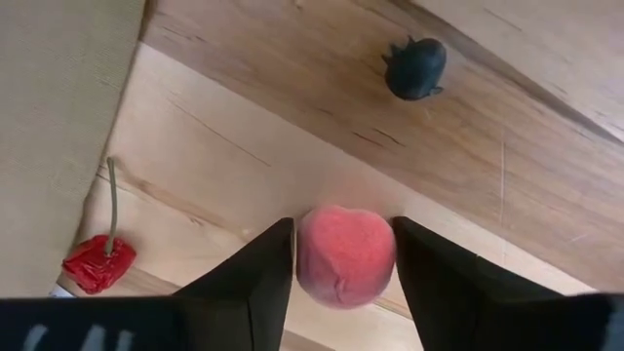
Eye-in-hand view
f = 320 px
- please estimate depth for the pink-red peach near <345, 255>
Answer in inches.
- Approximately 4 in.
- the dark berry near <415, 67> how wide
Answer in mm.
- Approximately 14 mm.
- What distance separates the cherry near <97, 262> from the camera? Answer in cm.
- Approximately 11 cm.
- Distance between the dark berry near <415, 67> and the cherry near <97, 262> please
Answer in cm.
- Approximately 12 cm.
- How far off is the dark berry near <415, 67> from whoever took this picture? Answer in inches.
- Approximately 3 in.
